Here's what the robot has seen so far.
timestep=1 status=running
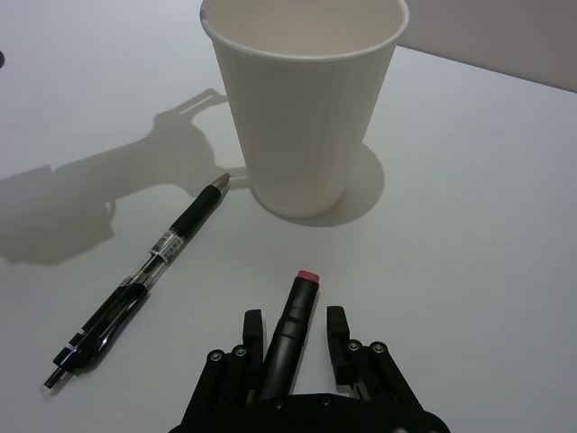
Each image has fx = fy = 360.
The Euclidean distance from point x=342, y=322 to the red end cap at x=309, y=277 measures 37 millimeters.
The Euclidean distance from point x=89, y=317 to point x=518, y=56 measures 382 millimeters.
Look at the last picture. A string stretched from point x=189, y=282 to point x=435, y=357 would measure 136 millimeters.
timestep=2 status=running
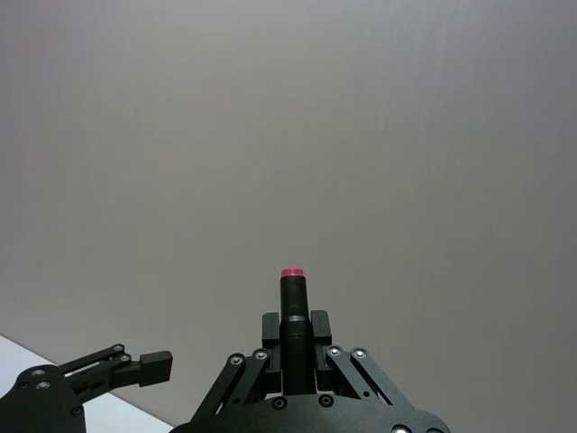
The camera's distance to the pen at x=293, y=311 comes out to 151 millimeters.
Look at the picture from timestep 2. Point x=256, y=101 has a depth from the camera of 387 millimeters.
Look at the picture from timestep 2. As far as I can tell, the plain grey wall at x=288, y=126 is 371 millimeters from the camera.
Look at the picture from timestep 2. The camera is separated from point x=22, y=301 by 562 millimeters.
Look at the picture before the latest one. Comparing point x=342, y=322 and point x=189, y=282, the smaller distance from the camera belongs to point x=342, y=322.
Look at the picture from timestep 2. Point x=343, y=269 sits 345 millimeters from the camera.
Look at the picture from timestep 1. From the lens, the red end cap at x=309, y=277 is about 191 millimeters away.
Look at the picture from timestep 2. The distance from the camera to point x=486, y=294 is 293 millimeters.
